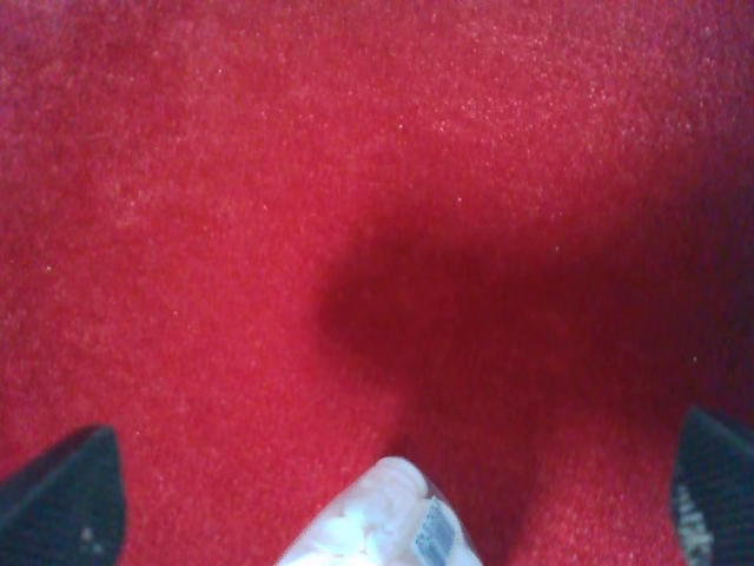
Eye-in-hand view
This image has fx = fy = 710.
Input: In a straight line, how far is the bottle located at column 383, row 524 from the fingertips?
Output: Something like 11mm.
